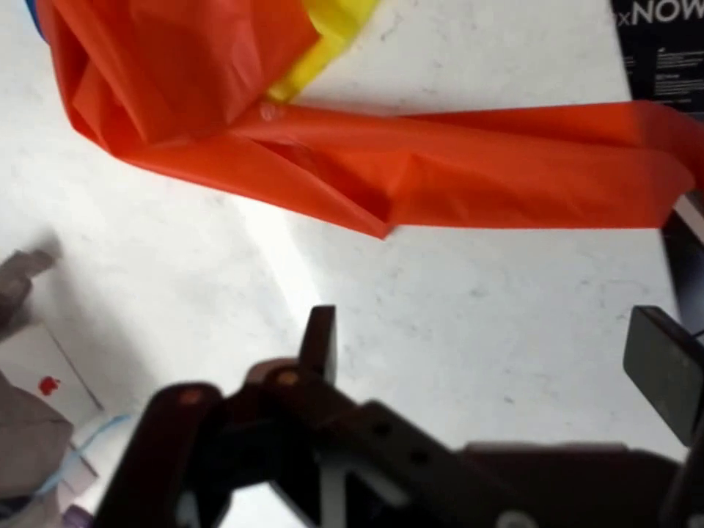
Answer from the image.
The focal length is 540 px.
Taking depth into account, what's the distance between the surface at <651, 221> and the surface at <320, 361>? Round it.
19 cm.
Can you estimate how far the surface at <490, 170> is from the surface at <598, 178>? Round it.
5 cm.
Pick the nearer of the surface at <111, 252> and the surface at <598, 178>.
The surface at <598, 178>.
